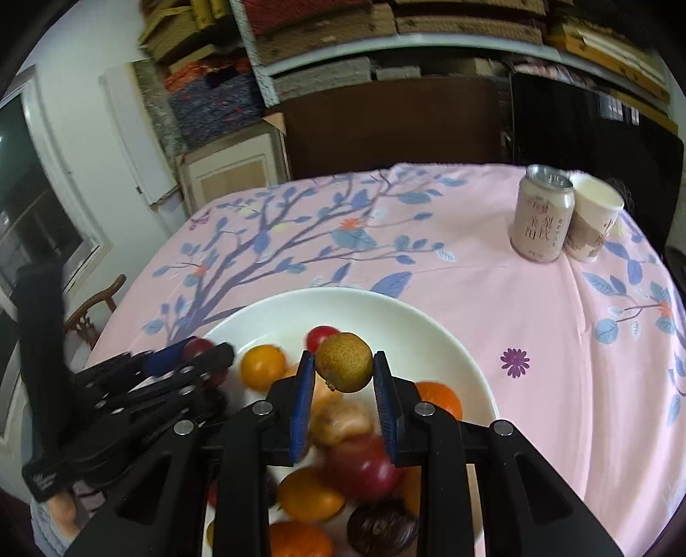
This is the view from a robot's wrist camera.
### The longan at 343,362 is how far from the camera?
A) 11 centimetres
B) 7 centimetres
A

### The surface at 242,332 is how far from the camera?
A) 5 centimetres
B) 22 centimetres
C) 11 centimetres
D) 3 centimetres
B

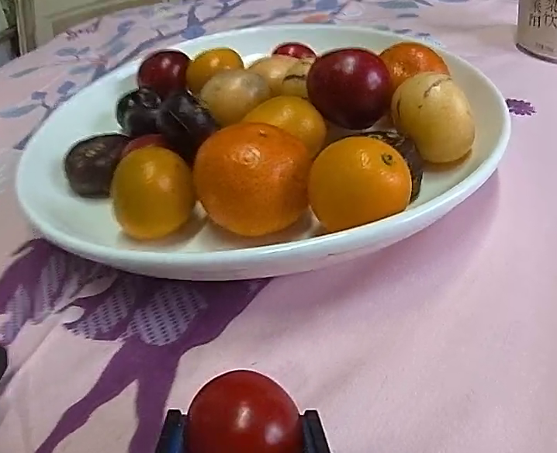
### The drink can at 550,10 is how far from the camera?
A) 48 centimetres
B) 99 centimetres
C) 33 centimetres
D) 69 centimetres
C

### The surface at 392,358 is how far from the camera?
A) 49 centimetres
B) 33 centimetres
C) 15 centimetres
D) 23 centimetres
C

